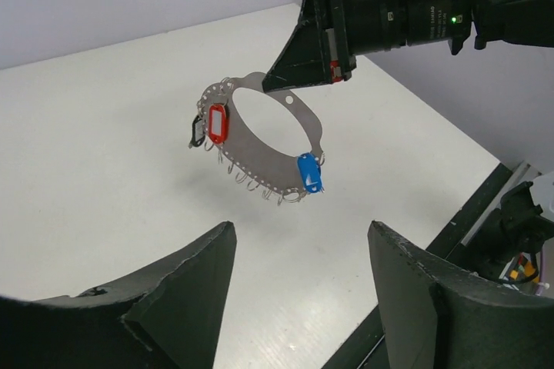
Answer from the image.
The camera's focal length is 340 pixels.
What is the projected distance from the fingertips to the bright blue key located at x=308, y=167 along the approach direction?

18.2 cm.

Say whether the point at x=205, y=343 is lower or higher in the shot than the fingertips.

Lower.

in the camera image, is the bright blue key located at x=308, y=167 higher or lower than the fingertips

Higher.

